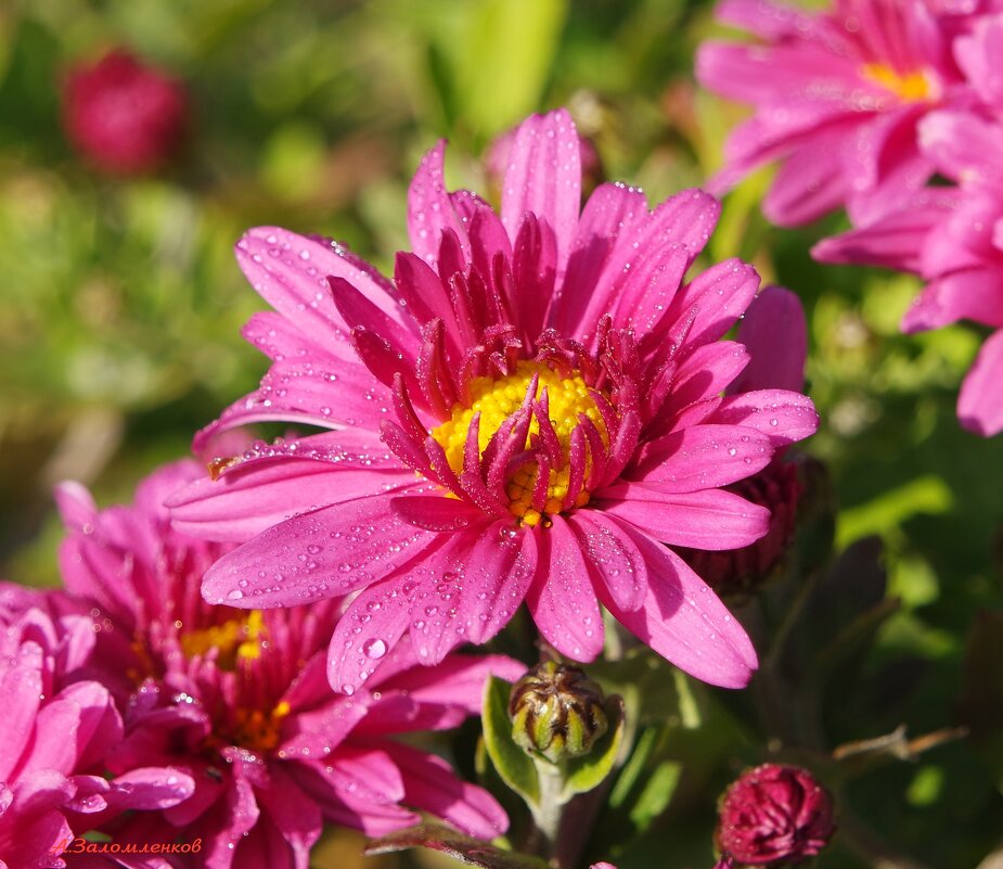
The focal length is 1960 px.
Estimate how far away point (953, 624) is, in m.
0.24
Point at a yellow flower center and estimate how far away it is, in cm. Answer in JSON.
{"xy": [510, 403], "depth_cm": 18.8}
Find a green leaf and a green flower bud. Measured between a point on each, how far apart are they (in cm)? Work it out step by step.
Green leaf: at (505, 744), depth ≈ 18.2 cm
Green flower bud: at (556, 712), depth ≈ 17.2 cm
Offset in the image plane ≈ 0.6 cm
Depth offset = 18.2 − 17.2 = 1.0 cm
Total distance = √(offset in the image plane² + depth offset²) = √(0.6² + 1.0²) = 1.2 cm
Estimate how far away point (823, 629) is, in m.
0.21
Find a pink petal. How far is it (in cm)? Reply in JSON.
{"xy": [286, 483], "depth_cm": 18.0}
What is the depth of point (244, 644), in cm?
19.8
